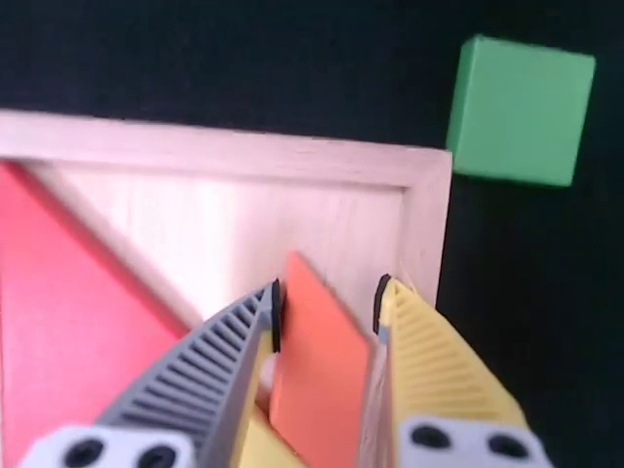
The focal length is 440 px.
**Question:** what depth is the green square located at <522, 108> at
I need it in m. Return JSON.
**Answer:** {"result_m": 0.120}

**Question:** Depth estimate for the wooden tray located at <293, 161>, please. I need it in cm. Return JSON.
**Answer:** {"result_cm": 12.3}

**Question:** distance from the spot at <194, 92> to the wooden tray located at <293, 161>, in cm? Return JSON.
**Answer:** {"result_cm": 3.2}

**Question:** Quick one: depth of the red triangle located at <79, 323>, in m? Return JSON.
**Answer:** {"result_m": 0.124}

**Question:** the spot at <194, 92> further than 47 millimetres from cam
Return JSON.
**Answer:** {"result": true}

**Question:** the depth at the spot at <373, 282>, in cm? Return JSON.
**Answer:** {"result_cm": 13.3}

